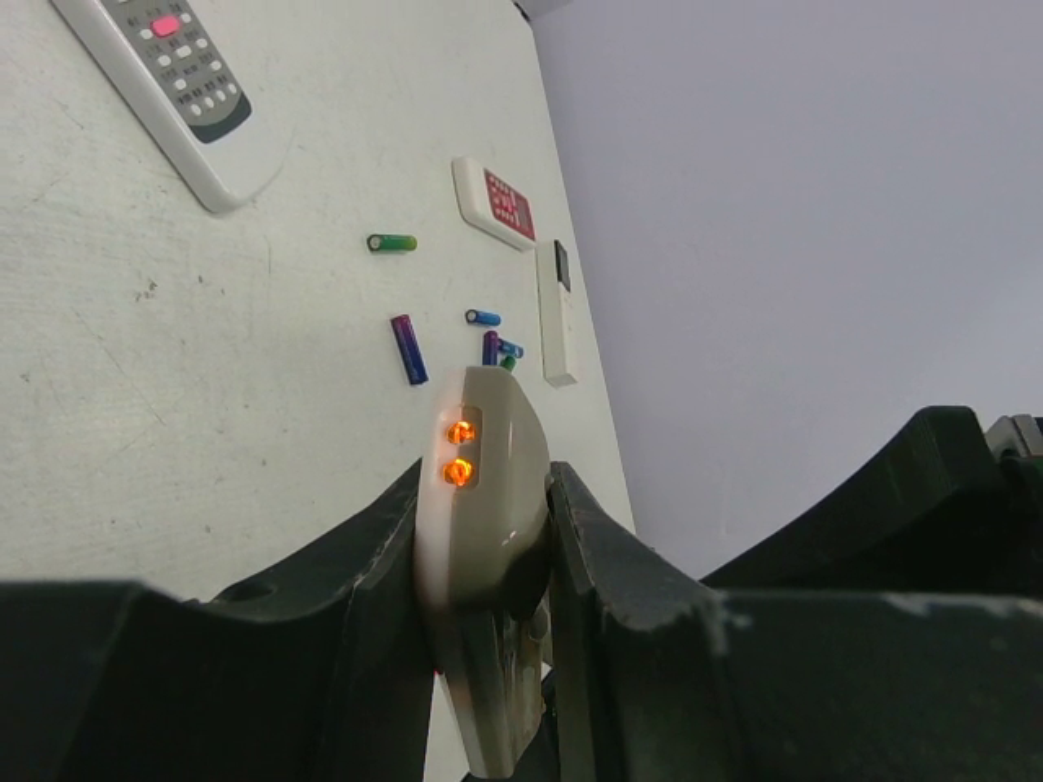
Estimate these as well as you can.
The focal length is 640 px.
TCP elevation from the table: 14 cm
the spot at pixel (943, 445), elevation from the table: 23 cm
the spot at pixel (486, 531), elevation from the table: 16 cm
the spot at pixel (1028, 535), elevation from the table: 24 cm
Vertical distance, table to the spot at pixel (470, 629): 15 cm
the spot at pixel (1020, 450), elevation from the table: 25 cm
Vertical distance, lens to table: 21 cm
